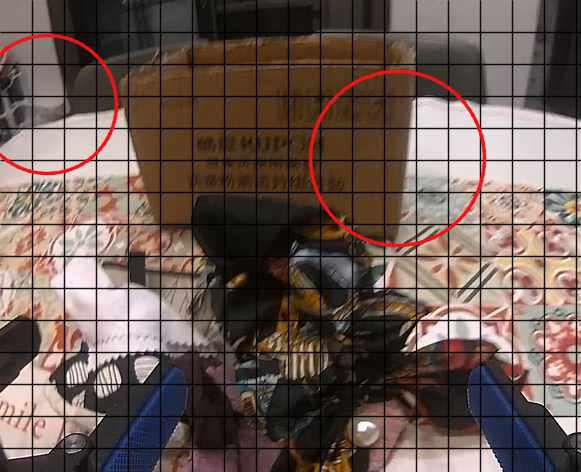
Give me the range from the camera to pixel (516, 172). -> 41.1 cm.
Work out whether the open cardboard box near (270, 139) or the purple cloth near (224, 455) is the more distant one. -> The open cardboard box.
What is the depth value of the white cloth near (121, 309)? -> 19.8 cm.
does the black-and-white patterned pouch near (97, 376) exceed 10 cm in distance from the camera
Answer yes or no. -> Yes.
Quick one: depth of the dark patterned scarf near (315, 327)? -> 17.4 cm.
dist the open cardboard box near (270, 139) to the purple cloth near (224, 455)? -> 21.7 cm.
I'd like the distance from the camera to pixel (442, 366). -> 18.1 cm.
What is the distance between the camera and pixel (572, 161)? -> 43.8 cm.
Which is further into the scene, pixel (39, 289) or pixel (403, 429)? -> Pixel (39, 289).
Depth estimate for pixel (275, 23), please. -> 302.8 cm.
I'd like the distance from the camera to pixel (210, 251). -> 19.6 cm.
